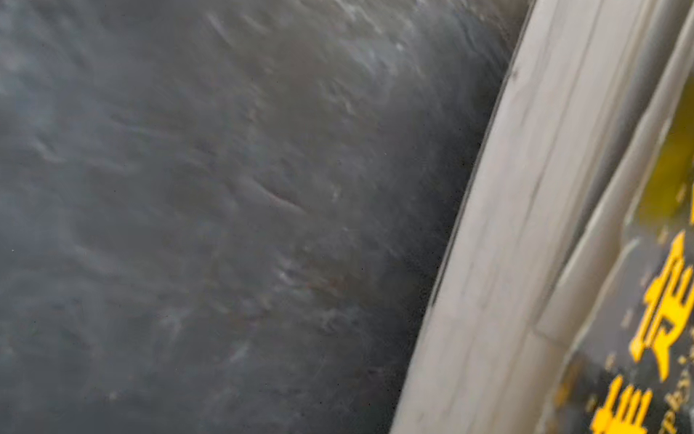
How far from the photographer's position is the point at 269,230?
91 mm

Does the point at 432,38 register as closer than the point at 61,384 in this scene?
No

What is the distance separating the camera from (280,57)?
9.1cm

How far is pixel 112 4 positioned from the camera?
79 mm

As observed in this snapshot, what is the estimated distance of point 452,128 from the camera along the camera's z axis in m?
0.110

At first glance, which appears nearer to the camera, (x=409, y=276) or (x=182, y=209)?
(x=182, y=209)

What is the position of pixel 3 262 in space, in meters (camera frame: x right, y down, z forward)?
(-0.044, 0.006, 0.074)

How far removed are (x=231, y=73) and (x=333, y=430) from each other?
0.216 feet

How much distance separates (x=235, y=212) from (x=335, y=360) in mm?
34

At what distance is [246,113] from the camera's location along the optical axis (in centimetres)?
8.9

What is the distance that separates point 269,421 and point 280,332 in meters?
0.016

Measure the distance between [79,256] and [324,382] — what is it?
46 mm

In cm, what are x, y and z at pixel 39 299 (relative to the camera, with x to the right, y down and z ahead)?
(-4.1, 1.1, 7.6)

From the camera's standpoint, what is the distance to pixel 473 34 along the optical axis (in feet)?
0.369

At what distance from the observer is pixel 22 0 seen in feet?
0.244

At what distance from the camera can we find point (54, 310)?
7.7 centimetres

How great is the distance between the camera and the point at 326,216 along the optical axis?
0.097 metres

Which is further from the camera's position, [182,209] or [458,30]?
[458,30]

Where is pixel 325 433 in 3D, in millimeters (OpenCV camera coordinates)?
(-4, 41, 99)

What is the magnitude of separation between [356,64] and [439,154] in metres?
0.026
